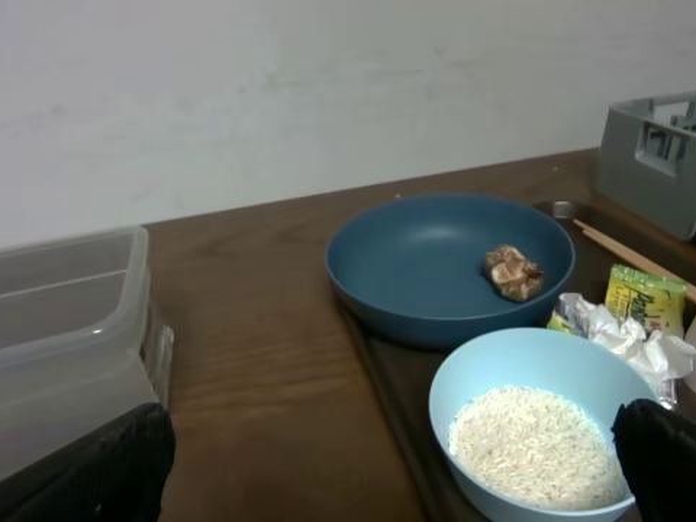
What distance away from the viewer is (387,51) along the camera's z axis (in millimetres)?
552

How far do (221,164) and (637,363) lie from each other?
19.02 inches

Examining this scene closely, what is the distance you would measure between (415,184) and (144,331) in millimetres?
404

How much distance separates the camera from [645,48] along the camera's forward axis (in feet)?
2.007

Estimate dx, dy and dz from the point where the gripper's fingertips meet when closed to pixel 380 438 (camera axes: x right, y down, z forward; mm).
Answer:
(11, 75, 191)

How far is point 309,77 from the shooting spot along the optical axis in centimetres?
54.9

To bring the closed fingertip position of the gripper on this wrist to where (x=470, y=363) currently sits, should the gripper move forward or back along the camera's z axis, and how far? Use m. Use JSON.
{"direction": "forward", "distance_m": 0.179}

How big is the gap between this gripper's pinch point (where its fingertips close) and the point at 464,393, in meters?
0.193

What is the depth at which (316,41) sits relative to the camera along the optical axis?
0.533m

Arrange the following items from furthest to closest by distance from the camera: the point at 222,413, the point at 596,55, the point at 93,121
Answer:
1. the point at 596,55
2. the point at 93,121
3. the point at 222,413

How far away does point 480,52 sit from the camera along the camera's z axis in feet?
1.882

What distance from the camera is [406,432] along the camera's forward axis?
283 millimetres

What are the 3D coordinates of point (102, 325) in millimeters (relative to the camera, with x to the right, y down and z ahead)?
(-126, 33, 255)

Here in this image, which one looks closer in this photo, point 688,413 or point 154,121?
point 688,413

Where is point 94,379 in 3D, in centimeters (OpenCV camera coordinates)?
(-13.7, 6.4, 27.0)

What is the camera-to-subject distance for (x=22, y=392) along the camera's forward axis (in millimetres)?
258

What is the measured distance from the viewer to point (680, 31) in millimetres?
610

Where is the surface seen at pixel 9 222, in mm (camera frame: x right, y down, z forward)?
(-376, -43, 564)

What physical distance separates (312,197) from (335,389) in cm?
33.6

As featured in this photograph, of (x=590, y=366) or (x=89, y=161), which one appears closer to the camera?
(x=590, y=366)

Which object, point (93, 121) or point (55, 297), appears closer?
point (55, 297)

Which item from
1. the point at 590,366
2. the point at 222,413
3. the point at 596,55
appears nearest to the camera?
the point at 590,366

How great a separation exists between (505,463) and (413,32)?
48.6cm

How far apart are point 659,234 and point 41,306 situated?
54.3 cm

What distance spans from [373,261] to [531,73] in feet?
1.223

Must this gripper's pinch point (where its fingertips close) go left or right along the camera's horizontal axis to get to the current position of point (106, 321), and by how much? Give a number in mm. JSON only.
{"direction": "left", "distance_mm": 134}

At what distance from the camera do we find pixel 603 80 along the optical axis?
0.623 meters
